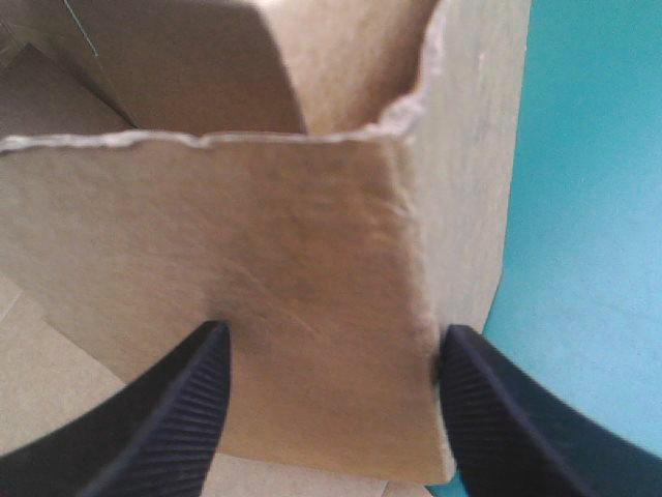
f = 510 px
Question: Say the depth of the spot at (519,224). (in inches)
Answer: 10.2 in

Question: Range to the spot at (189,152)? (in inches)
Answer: 3.2 in

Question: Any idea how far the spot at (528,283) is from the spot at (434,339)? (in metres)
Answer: 0.155 m

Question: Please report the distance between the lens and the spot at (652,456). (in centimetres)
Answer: 7.1 cm

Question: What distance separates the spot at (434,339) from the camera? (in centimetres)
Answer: 10.9 cm

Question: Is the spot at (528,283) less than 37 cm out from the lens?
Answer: yes

